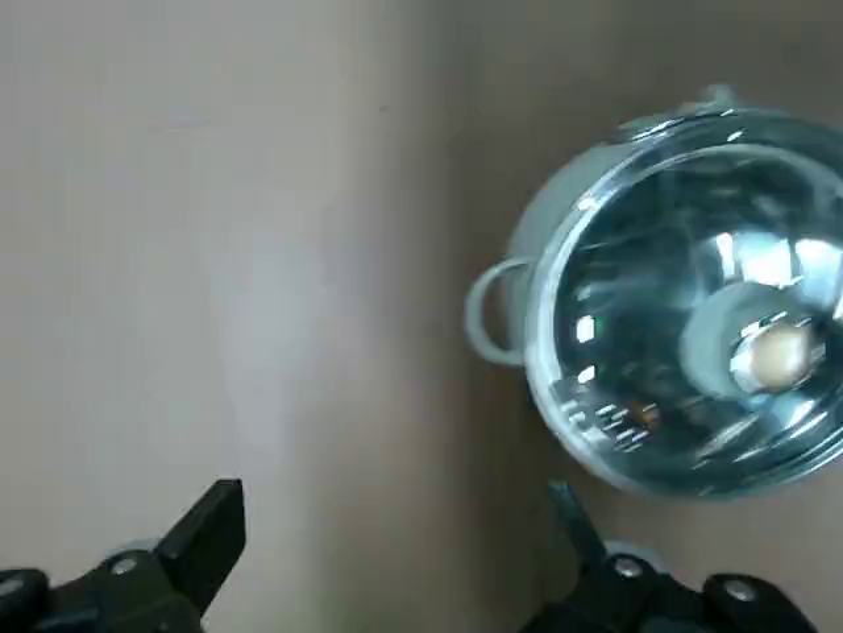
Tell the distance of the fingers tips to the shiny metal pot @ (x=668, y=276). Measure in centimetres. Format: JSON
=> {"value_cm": 27.2}
